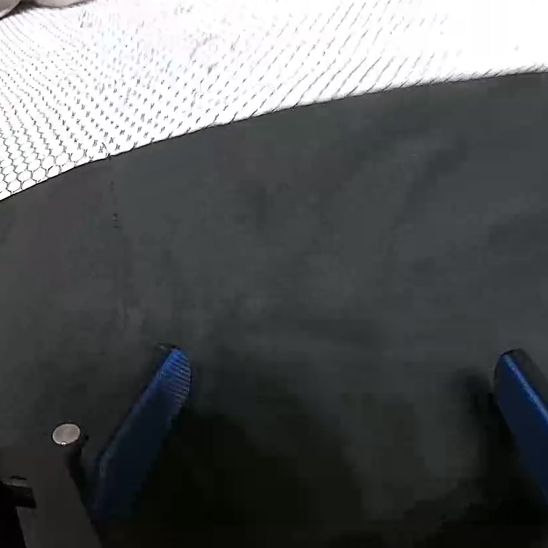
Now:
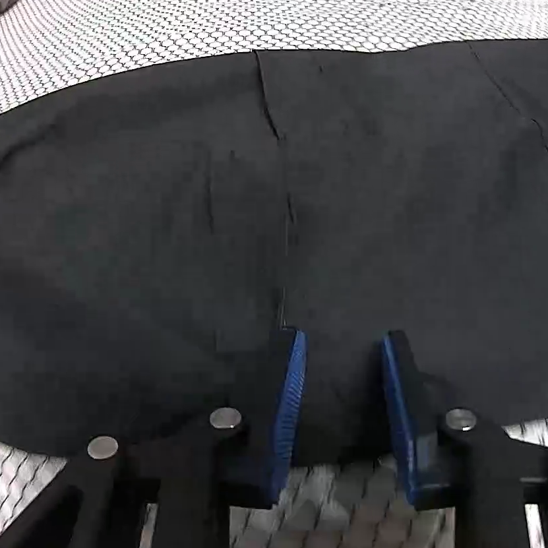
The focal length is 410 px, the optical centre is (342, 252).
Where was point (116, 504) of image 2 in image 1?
on the gripper
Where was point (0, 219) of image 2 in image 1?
out of view
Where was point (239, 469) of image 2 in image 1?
on the gripper
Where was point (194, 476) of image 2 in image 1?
on the gripper
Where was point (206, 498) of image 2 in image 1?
on the gripper
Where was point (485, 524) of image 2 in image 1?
on the gripper
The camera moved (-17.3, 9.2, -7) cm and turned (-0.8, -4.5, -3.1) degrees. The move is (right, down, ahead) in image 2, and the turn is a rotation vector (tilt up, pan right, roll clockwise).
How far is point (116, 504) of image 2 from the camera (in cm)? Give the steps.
Match in image 1: it moves with the camera, so can't triangulate
Depth ≈ 6.0 cm
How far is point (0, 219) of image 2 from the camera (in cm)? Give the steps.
Match in image 1: out of view, so can't triangulate
Depth ≈ 15.8 cm
